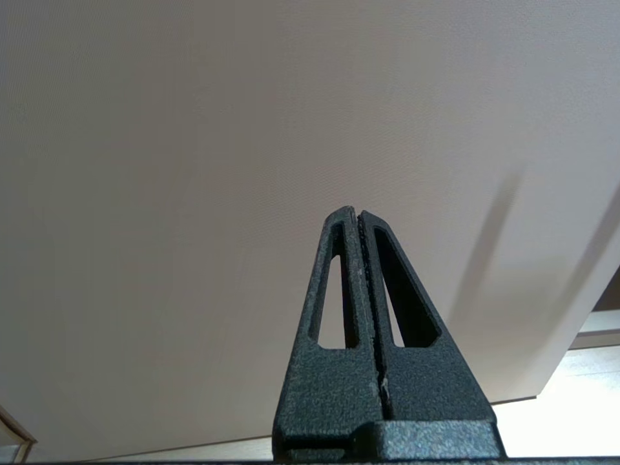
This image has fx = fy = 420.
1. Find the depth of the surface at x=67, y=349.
Around 22.0 inches.
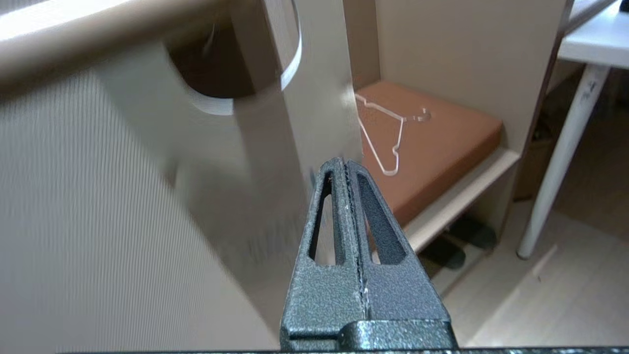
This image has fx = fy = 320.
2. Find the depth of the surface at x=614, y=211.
Around 43.2 inches.
